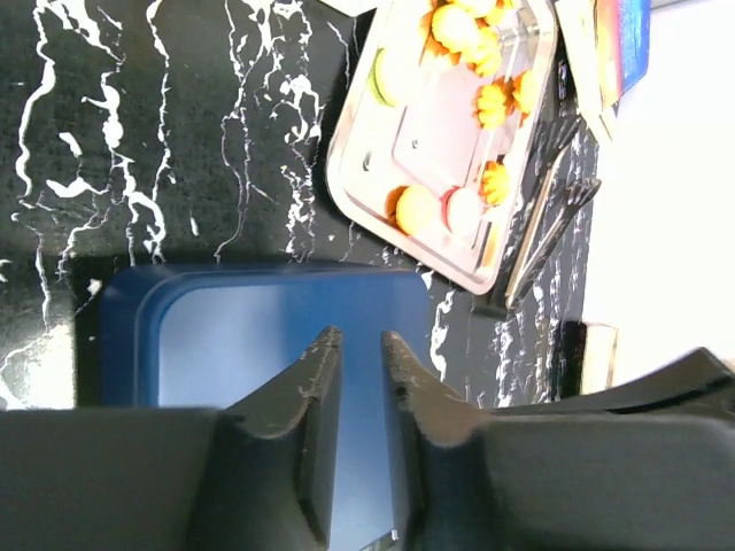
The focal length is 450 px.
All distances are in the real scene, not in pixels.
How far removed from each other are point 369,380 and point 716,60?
28.10 inches

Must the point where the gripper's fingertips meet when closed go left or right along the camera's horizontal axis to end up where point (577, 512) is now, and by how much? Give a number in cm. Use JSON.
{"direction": "right", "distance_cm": 1.6}

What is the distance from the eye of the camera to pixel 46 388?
210 mm

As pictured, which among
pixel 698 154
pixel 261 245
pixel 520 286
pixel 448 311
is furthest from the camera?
pixel 698 154

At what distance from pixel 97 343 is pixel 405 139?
269 millimetres

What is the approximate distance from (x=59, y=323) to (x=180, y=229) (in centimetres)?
7.5

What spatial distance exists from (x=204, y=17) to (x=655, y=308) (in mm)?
712

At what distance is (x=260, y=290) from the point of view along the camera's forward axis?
8.17 inches

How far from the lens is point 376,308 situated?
26.4cm

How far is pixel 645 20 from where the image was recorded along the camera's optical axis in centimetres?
64.4

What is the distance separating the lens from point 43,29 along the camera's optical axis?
0.195 meters

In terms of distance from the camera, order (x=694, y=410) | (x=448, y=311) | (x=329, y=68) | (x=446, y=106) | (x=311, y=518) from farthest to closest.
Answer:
(x=448, y=311) > (x=446, y=106) > (x=329, y=68) > (x=694, y=410) > (x=311, y=518)

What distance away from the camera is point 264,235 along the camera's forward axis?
0.938 ft

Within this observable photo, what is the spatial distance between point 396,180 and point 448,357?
0.190 metres

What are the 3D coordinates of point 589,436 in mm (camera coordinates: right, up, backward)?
(16, -12, -33)

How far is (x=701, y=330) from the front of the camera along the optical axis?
25.29 inches

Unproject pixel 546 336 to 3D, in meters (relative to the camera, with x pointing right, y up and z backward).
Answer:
(0.248, -0.080, -0.626)

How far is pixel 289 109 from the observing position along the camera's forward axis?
28.9 centimetres

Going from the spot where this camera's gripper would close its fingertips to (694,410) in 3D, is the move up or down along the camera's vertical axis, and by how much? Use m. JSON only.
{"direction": "down", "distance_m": 0.037}

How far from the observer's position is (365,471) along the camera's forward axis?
27.6 centimetres

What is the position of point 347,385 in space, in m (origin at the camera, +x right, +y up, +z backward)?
(-0.012, -0.060, -0.253)

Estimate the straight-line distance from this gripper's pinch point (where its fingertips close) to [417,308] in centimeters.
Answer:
14.7

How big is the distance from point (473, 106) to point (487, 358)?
0.273 metres

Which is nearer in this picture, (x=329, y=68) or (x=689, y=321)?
(x=329, y=68)

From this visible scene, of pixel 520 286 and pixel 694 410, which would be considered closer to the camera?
pixel 694 410

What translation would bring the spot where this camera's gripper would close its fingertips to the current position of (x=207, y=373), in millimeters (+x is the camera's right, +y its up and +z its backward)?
(-68, -21, -44)

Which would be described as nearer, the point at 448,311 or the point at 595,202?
the point at 448,311
